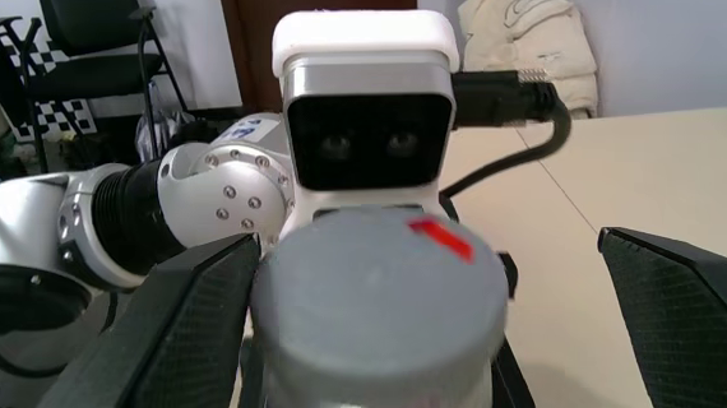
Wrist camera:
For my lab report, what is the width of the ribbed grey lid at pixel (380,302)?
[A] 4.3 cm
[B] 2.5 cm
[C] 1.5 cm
A

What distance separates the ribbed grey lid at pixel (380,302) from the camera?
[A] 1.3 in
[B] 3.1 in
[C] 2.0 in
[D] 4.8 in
B

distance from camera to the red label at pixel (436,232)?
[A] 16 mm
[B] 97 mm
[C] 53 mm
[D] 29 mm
B

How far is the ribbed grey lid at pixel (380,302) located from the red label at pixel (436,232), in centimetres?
2.3 cm

